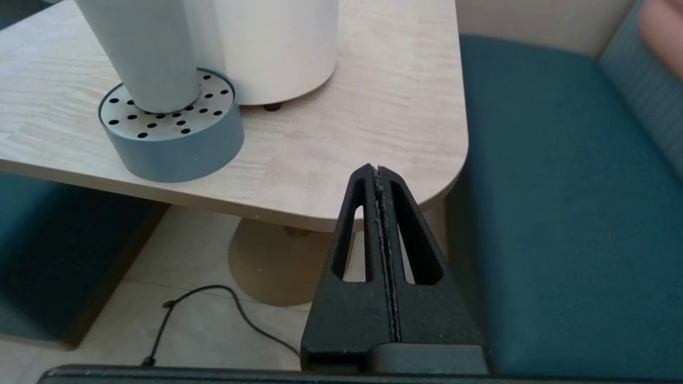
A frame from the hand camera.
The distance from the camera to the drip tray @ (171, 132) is 28.8 cm.
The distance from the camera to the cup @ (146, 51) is 26.5 cm.
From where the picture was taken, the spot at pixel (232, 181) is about 31.8 cm away.
